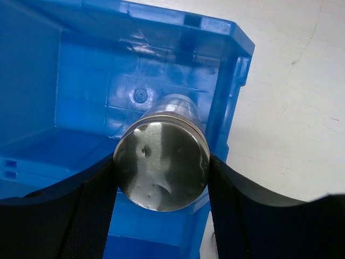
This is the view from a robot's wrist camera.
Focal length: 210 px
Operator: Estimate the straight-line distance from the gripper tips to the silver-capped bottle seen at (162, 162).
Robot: Approximately 27 millimetres
